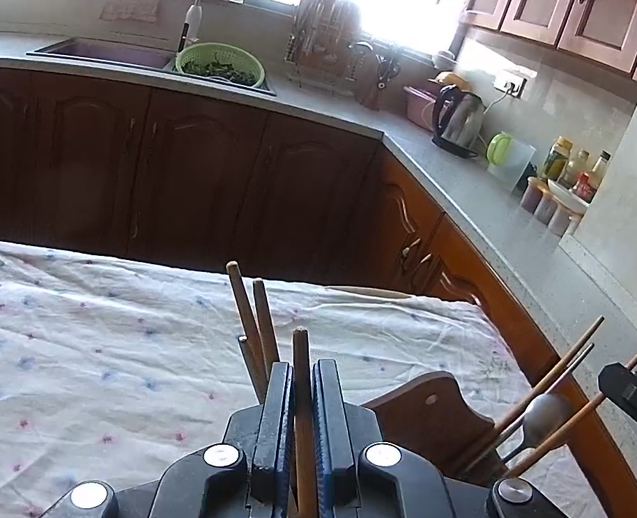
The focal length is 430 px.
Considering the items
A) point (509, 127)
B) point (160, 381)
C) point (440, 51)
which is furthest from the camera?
point (440, 51)

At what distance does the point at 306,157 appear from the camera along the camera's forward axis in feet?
4.328

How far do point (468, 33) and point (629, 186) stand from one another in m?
1.424

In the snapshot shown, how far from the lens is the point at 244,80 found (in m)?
1.363

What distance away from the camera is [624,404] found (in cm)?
17.5

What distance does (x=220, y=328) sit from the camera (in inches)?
17.22

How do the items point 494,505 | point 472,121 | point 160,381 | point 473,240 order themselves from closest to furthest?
point 494,505, point 160,381, point 473,240, point 472,121

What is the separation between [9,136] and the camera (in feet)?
3.442

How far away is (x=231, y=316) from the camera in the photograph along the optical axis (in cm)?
45.6

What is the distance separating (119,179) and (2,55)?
58.1cm

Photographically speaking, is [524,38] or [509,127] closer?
[524,38]

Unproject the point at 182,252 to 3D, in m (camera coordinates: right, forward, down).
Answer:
(-0.464, 1.425, -0.025)

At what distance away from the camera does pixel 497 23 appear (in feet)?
3.963

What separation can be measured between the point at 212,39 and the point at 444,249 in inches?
48.51

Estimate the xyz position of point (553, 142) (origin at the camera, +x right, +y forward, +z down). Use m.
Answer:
(0.815, 1.289, -0.401)

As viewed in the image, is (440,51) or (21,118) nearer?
(21,118)

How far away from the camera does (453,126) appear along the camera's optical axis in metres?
1.407

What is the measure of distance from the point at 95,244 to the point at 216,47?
0.815 meters

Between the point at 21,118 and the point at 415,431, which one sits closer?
the point at 415,431

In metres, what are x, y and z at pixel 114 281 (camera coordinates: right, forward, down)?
(-0.223, 0.435, 0.024)

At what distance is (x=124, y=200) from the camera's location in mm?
1275

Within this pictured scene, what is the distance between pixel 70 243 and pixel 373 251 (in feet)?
3.331

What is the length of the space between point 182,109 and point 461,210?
2.690ft
